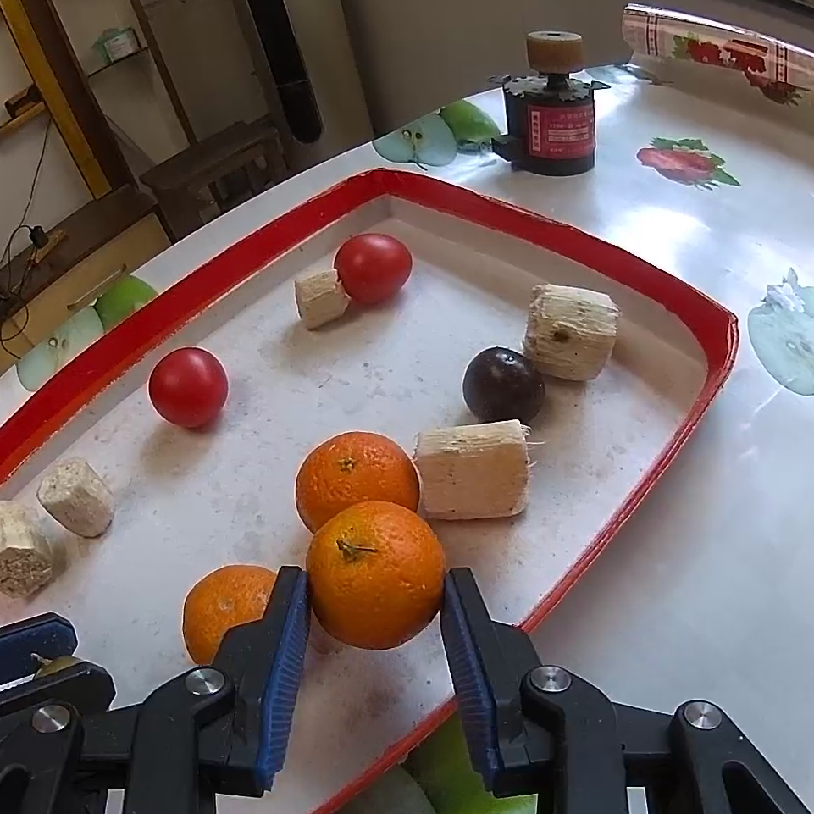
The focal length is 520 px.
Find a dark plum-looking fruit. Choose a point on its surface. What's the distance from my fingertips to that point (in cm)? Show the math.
Where the fingertips would meet: pixel (373, 591), depth ≈ 12.9 cm
Dark plum-looking fruit: pixel (504, 386), depth ≈ 16.2 cm
Ahead = object depth - fingertip depth = 16.2 - 12.9 = 3.3 cm
Right of the fingertips ≈ 4.2 cm
Down from the fingertips ≈ -5.6 cm
Total distance = √(ahead² + right² + down²) = √(3.3² + 4.2² + (-5.6)²) = 7.7 cm
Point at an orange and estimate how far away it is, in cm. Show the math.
Position in the image: (377, 562)
Edges: (364, 647), (384, 502)
Span in pixels = √((384 - 364)² + (647 - 502)²) = 146 px
True span ≈ 3.4 cm
Distance = focal length × true span / span in pixels = 520 × 3.4 / 146 = 12.1 cm
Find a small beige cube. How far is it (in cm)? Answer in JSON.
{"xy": [75, 497], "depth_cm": 16.7}
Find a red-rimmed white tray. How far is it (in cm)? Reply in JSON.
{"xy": [207, 501], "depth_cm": 18.5}
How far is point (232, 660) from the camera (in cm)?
8.6
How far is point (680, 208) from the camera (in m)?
0.239
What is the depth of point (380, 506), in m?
0.122
